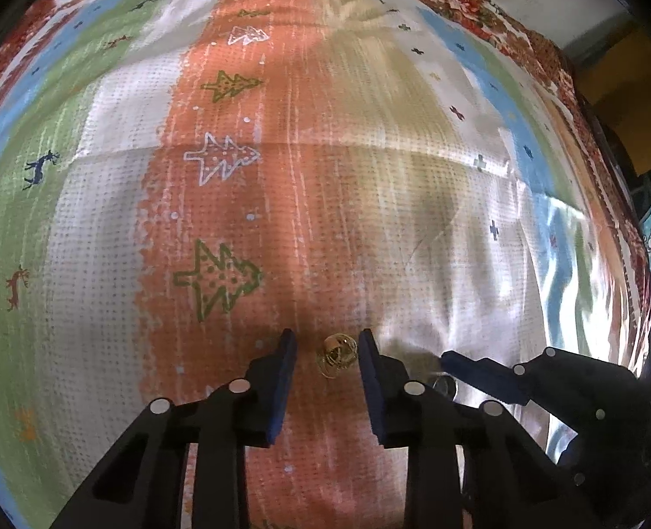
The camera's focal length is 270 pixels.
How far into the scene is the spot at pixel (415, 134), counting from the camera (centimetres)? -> About 17.1 centimetres
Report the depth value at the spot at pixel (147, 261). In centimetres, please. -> About 10.7 centimetres
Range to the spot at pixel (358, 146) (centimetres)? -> About 15.6 centimetres
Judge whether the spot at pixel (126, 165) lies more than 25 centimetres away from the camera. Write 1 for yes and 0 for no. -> 0
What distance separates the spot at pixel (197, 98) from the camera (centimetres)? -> About 13.4 centimetres
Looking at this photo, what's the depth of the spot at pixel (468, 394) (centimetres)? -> About 14.0 centimetres
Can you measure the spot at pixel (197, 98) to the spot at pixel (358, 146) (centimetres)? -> About 11.1 centimetres
